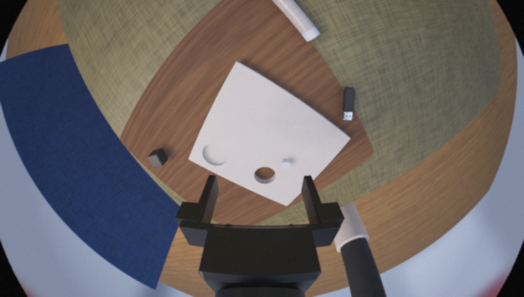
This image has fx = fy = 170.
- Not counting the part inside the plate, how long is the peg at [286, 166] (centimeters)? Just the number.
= 0.9
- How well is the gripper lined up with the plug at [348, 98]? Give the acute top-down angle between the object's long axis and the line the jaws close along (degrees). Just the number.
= 85
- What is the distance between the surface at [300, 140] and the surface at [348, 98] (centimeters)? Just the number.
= 8.4
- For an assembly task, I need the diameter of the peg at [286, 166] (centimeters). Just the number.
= 1.2
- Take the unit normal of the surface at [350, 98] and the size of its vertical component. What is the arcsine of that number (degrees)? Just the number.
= 90
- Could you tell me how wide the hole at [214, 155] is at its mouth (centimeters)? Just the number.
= 3.7
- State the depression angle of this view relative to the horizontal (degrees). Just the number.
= 61
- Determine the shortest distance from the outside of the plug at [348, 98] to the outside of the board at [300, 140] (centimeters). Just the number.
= 1.3
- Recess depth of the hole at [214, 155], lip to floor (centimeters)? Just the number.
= 0.6
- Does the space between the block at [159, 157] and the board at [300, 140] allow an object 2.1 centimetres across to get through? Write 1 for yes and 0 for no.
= 1
